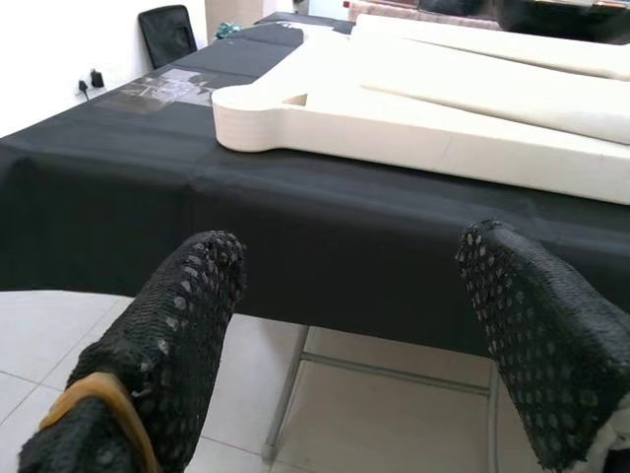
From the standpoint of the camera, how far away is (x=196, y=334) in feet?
0.227

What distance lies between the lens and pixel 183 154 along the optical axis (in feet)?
0.907

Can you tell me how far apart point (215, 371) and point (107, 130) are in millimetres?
277

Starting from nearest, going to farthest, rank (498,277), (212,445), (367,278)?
1. (498,277)
2. (367,278)
3. (212,445)

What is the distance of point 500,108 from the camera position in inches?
11.22

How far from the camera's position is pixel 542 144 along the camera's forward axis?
0.843 ft

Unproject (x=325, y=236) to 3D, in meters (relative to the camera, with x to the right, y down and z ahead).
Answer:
(0.006, 0.004, 0.236)

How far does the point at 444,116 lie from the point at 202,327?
246 millimetres

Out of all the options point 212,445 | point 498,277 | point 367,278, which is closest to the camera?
point 498,277

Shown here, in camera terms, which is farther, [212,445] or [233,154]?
[212,445]

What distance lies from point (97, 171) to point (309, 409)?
0.750 meters

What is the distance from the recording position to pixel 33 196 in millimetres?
264

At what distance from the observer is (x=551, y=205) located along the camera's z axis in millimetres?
260

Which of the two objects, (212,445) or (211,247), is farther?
(212,445)

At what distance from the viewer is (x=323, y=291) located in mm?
254

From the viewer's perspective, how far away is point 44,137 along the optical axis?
281 mm

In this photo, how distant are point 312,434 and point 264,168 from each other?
0.719 m

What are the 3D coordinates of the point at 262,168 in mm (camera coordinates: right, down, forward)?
(-35, -41, 266)

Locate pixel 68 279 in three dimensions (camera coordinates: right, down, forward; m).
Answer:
(-0.178, 0.035, 0.284)

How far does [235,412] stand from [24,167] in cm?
72.0

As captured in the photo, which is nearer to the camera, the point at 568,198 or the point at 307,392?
the point at 568,198

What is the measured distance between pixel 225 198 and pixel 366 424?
75.5 centimetres

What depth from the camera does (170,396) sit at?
0.200 ft
